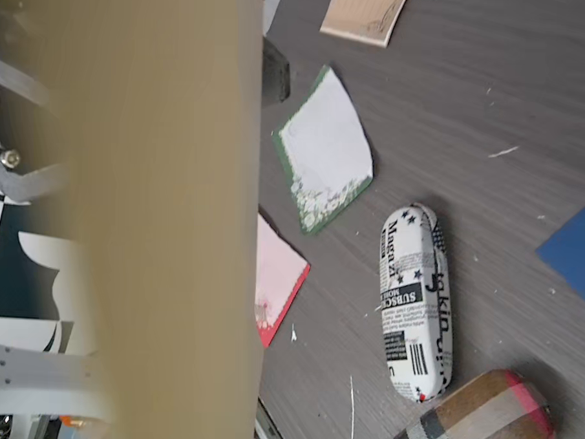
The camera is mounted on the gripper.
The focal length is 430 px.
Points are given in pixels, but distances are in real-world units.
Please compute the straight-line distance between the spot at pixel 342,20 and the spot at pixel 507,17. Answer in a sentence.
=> Going straight from the spot at pixel 342,20 to the spot at pixel 507,17 covers 214 millimeters.
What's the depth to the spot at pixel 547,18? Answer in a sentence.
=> The camera sees the spot at pixel 547,18 at a depth of 385 millimeters.
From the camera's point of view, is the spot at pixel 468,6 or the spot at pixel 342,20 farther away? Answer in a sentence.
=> As for the spot at pixel 342,20 and the spot at pixel 468,6, the farther away is the spot at pixel 342,20.
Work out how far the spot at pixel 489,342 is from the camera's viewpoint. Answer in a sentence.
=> The distance from the camera to the spot at pixel 489,342 is 367 millimeters.
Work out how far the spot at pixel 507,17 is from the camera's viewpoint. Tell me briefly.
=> The spot at pixel 507,17 sits 411 millimeters from the camera.
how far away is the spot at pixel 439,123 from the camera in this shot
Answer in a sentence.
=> Looking through the camera, the spot at pixel 439,123 is about 441 millimeters away.
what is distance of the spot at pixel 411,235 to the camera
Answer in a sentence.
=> Seen from the camera, the spot at pixel 411,235 lies at a depth of 402 millimeters.
